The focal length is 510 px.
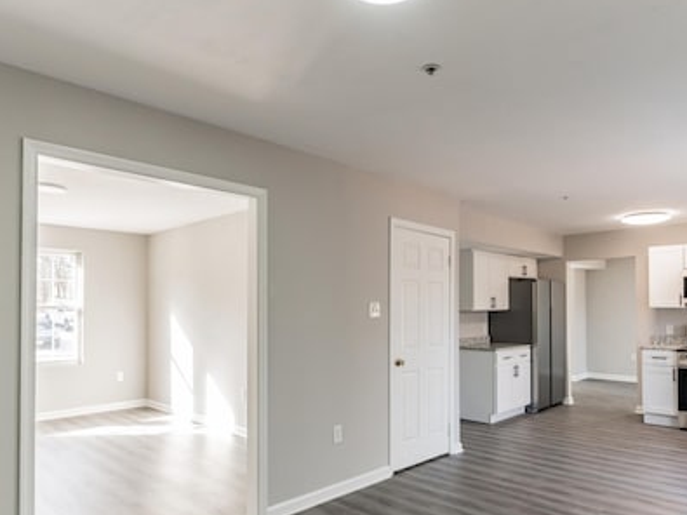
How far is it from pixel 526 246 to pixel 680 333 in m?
2.40

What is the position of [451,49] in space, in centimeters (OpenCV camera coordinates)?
(48, -90, 228)

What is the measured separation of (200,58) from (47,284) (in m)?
5.67

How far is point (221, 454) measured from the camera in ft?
16.2

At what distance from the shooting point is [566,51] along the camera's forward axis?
226 centimetres

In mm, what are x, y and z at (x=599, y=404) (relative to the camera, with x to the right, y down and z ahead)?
(3861, 2224, 7374)

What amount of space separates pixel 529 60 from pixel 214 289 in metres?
4.87

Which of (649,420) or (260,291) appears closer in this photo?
(260,291)

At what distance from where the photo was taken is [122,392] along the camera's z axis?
7259 millimetres

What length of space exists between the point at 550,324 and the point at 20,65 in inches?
263

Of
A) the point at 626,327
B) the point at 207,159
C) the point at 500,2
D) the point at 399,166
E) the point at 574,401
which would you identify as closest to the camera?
the point at 500,2

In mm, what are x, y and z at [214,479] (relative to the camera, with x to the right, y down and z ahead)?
(-1081, 1881, 4199)

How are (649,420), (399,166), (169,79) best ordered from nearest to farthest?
(169,79)
(399,166)
(649,420)

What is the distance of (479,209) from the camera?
19.0ft

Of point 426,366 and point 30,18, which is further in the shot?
point 426,366

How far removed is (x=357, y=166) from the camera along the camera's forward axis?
412cm

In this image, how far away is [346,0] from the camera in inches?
76.8

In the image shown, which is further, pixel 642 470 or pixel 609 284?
pixel 609 284

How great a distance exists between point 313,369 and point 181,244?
3982 millimetres

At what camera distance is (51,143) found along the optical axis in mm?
2592

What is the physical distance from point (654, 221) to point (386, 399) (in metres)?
4.11

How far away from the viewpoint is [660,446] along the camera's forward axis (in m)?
5.12

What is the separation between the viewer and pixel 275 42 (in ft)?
7.43
